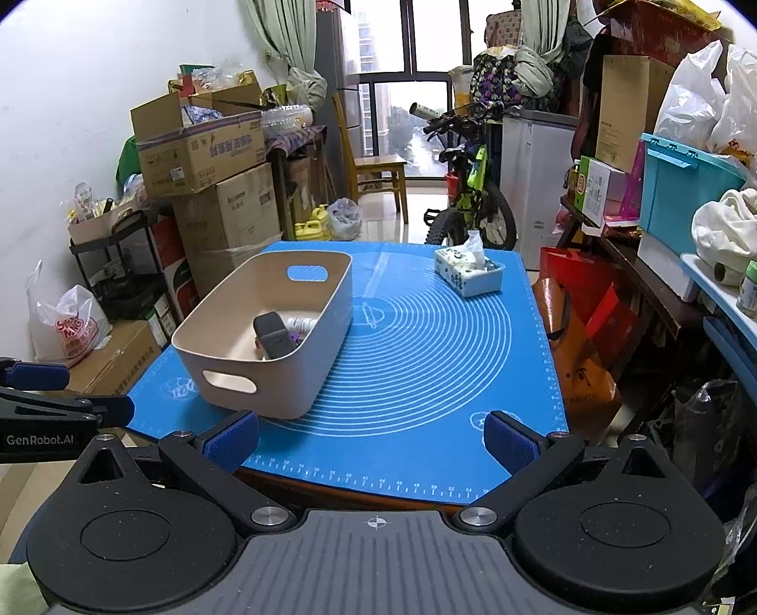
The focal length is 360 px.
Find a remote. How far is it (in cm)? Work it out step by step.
Pixel: (275, 338)
Opposite edges: (258, 344), (286, 326)
Size in the image = √((286 − 258)² + (344 − 326)²) = 33 px
Actual size ≈ 5.1 cm
Depth = focal length × actual size ÷ size in the image = 360 × 5.1 ÷ 33 = 55.6 cm
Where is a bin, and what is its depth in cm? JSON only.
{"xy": [327, 341], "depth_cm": 48.3}
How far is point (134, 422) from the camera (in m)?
0.45
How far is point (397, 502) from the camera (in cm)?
35.9
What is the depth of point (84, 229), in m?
0.93
